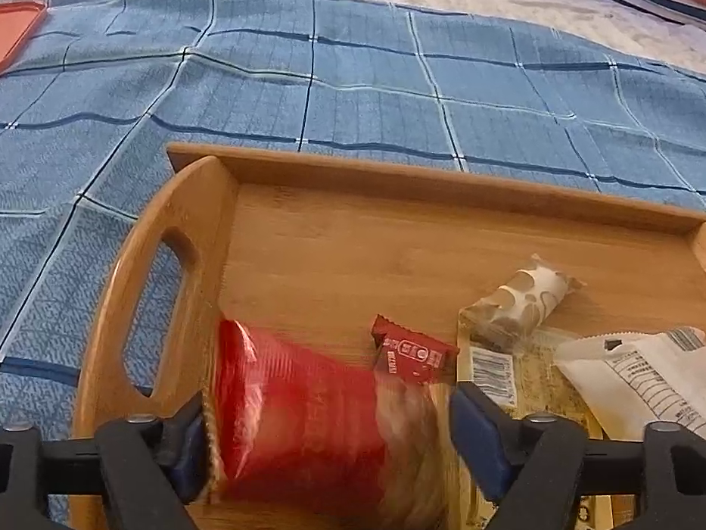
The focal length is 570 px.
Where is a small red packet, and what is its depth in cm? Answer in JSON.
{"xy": [413, 356], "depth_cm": 21.0}
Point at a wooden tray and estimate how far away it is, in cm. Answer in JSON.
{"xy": [303, 247], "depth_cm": 27.5}
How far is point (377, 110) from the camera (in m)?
0.423
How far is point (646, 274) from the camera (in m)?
0.300
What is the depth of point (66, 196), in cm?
27.9
